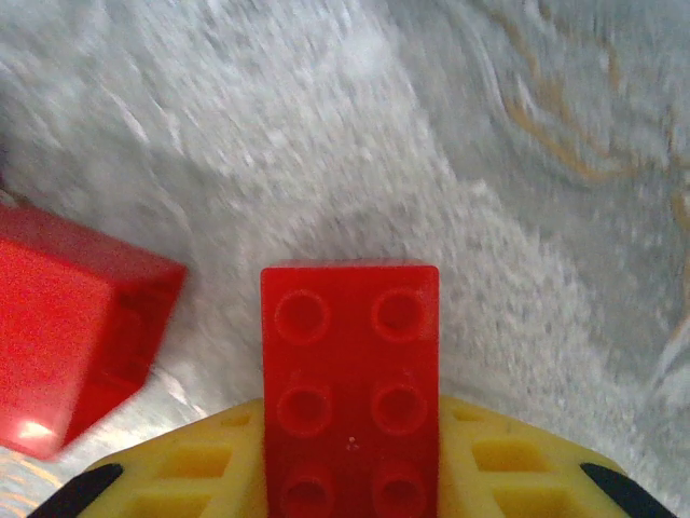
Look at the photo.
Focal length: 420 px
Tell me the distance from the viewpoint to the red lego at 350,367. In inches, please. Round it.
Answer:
3 in
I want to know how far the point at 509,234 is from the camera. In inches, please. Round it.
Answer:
4 in
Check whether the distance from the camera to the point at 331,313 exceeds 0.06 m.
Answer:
yes
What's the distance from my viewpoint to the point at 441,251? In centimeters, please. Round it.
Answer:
10 cm
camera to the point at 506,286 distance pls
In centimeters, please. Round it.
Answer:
10 cm
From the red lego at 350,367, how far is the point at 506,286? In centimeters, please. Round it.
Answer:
5 cm
